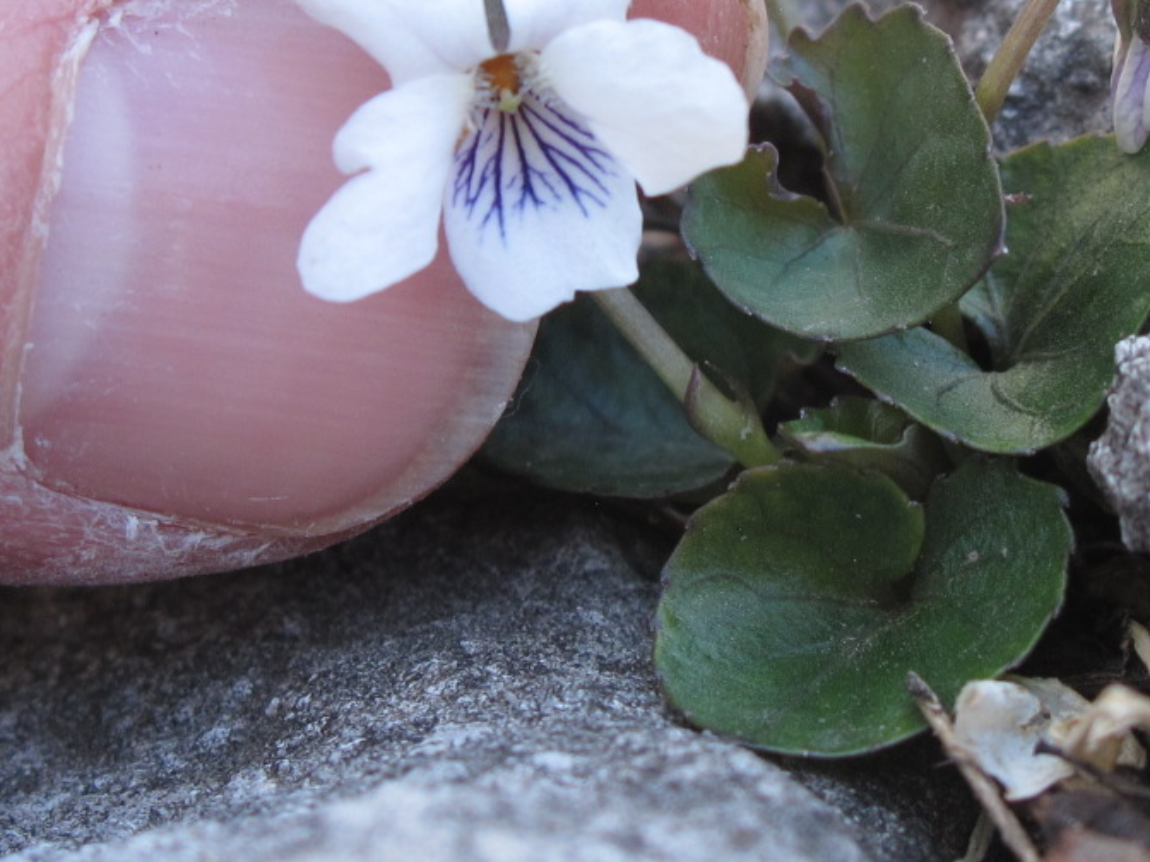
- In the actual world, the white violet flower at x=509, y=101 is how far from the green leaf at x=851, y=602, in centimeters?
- 1.9 cm
